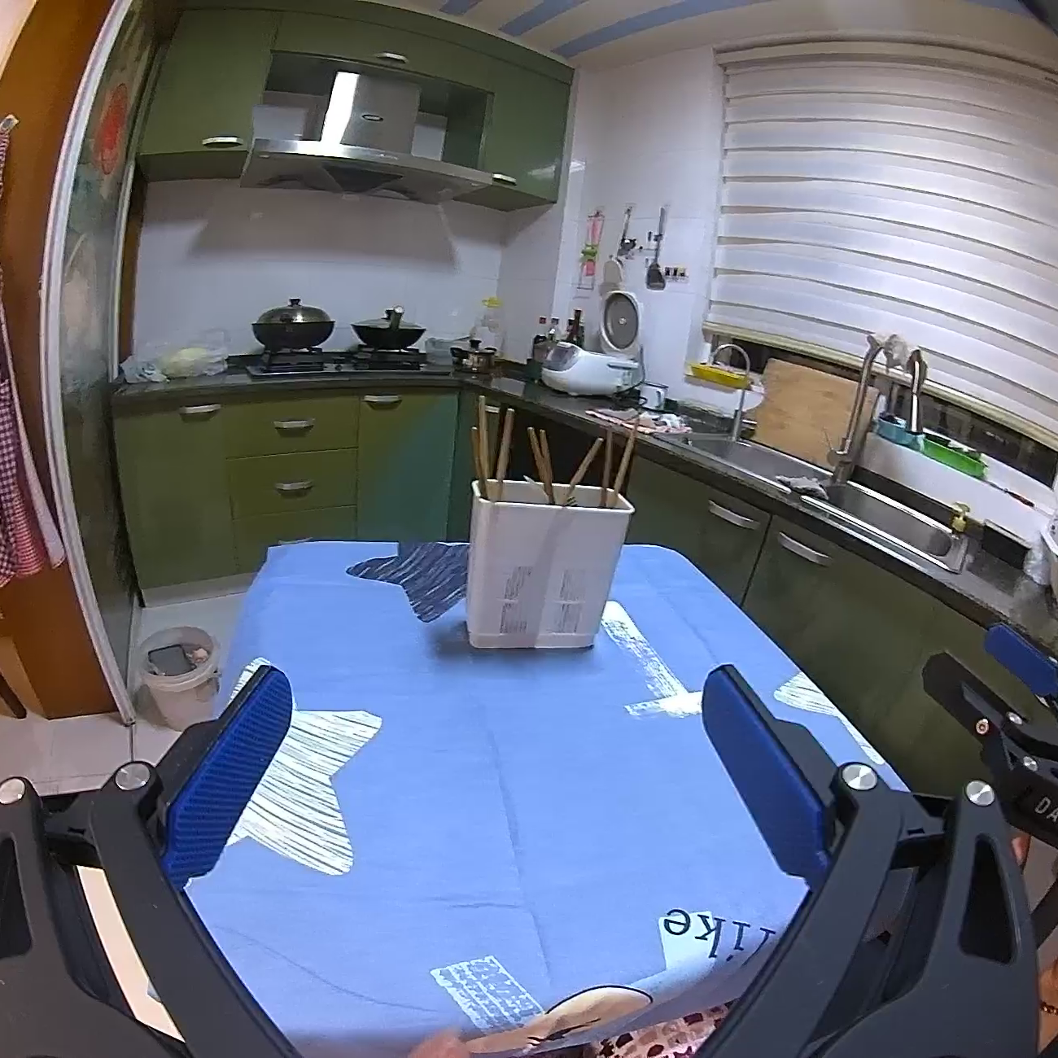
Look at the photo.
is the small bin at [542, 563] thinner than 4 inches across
No
